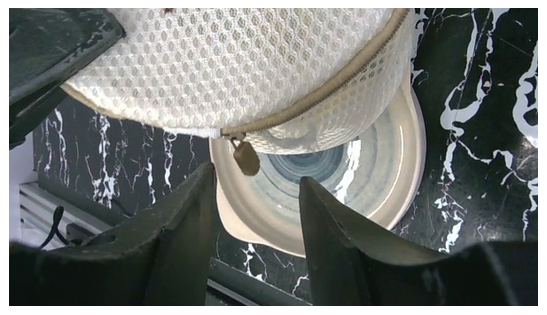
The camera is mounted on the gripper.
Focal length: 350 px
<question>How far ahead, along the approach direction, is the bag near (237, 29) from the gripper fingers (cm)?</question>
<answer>3.0</answer>
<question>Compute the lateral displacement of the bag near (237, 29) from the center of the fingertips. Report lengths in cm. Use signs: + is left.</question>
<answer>0.6</answer>
